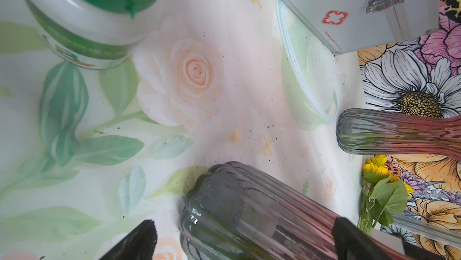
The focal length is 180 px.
Question: Which way, right or left, would I slide the gripper in a photo edit to move it away from the red emblem?
Answer: left

Question: Which side of the frame, left or right, is free of the red emblem?
Answer: left

